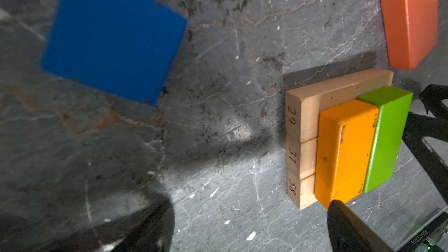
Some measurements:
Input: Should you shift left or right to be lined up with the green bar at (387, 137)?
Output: Right.
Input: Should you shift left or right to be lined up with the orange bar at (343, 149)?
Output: Right.
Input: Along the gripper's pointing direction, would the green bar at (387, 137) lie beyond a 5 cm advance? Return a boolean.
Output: False
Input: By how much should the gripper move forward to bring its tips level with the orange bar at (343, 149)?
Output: Approx. 1.5 cm.
